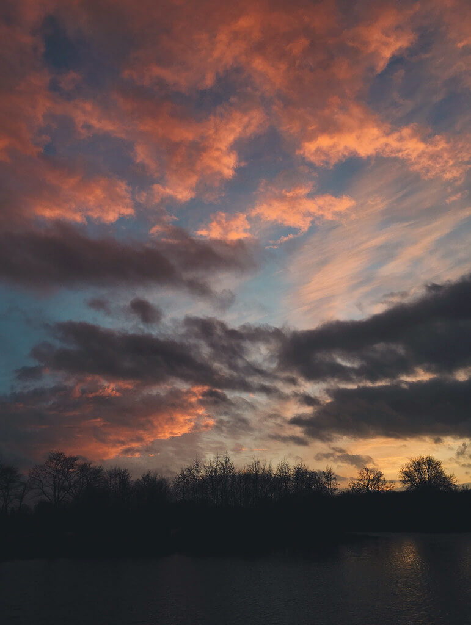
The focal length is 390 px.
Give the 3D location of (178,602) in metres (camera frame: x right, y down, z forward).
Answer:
(-4.71, 24.08, 32.38)

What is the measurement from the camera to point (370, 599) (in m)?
32.9

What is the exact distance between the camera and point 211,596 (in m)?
34.8

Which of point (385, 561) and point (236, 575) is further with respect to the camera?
point (385, 561)

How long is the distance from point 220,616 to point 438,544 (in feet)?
211

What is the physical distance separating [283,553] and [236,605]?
38.1 meters

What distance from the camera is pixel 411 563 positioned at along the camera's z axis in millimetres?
50812

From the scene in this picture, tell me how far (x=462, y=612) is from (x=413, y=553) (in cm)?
3758

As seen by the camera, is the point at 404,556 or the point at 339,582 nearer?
the point at 339,582

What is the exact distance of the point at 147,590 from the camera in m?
37.4

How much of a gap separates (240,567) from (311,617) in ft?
88.3

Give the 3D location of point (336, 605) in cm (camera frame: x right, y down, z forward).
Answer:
(790, 2301, 3061)

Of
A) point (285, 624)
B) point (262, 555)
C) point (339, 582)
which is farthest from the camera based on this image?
point (262, 555)

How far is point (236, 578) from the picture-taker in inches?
1695

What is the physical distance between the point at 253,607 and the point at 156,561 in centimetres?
3268

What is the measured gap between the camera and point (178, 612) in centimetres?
2934

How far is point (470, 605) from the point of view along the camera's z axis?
3031 cm

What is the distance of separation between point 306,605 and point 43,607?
21251 mm

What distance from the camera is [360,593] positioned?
34938 mm

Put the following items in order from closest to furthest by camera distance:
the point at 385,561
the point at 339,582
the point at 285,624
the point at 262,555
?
the point at 285,624
the point at 339,582
the point at 385,561
the point at 262,555

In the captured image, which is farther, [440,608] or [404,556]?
[404,556]

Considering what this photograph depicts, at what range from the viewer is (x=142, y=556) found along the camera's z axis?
206 ft

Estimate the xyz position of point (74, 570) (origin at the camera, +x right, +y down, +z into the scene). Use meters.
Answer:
(-20.48, 32.98, 49.78)
